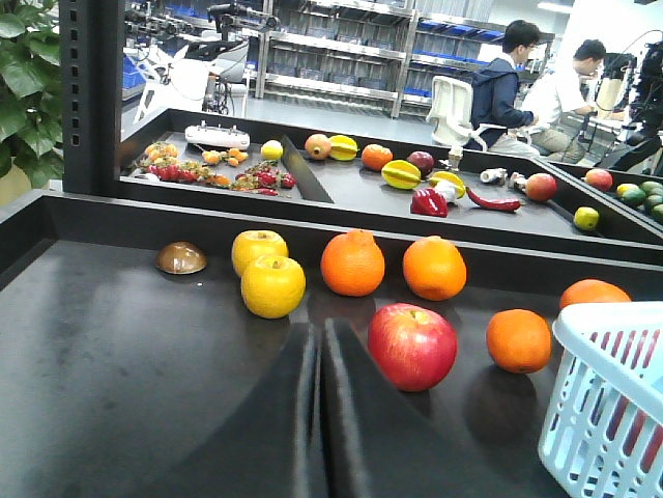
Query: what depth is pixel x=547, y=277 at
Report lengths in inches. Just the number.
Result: 34.2
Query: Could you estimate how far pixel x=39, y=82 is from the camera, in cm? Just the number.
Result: 190.1
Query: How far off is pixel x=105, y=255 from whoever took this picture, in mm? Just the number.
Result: 745
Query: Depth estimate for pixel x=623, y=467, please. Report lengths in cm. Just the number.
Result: 39.4
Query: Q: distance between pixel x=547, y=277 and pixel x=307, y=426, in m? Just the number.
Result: 0.882
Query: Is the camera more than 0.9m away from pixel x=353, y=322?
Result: no
